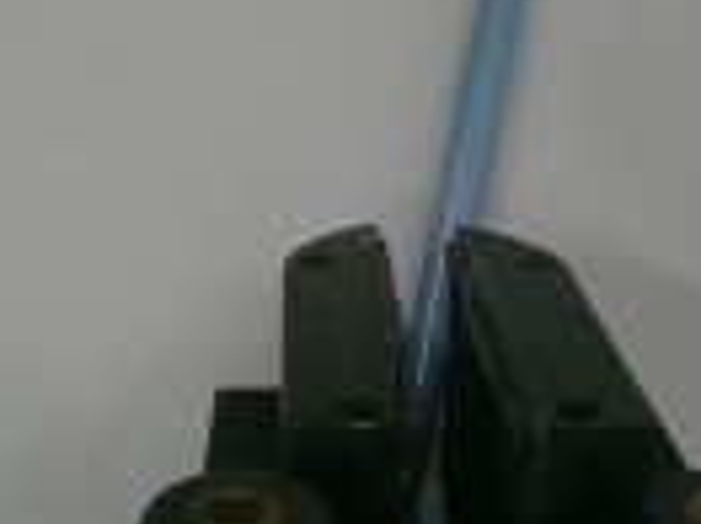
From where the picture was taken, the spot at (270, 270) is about 116 millimetres away.
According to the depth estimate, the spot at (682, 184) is 115 millimetres from the camera.
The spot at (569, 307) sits 83 millimetres from the camera.
